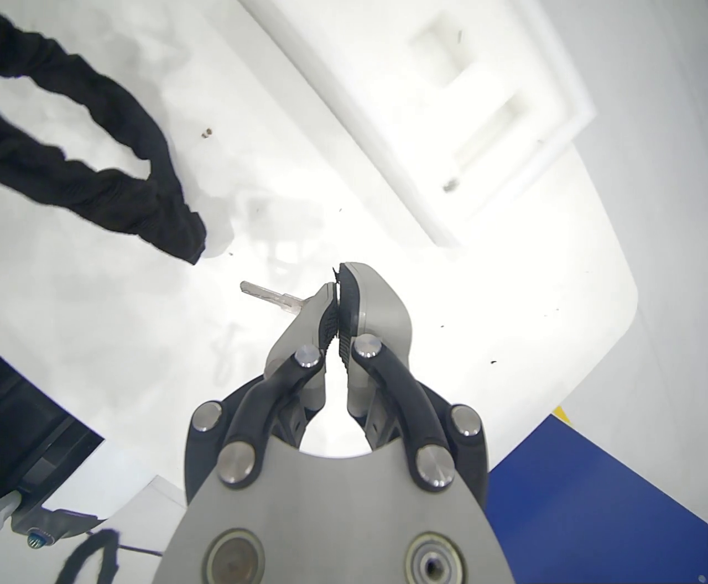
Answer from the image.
How much distance separates the camera from point (502, 467)?
Around 39 cm.
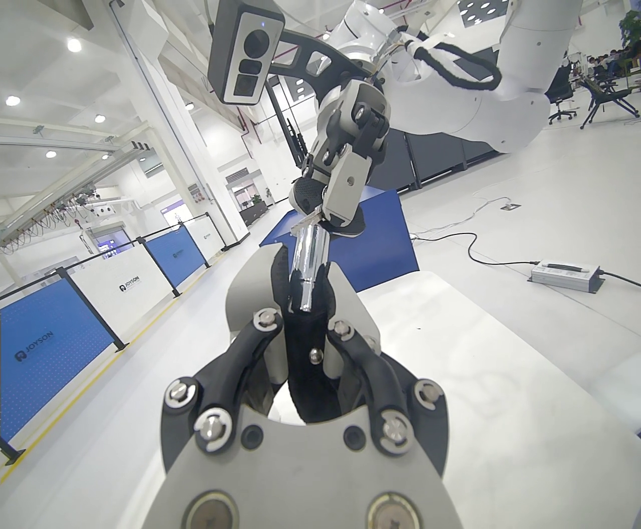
How much distance separates the camera from the lock at (311, 246)?
Around 13 cm.
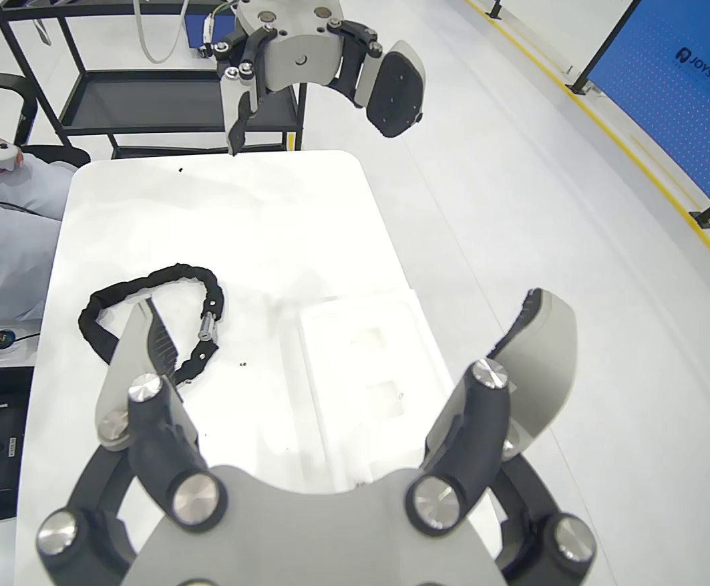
How much distance separates the camera from point (38, 444)?
Around 36 cm.
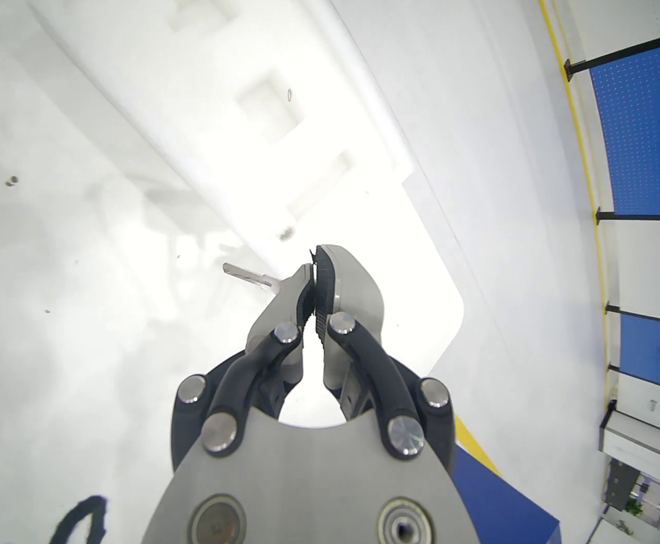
How much distance separates the camera from point (437, 16)?
Around 107 cm.
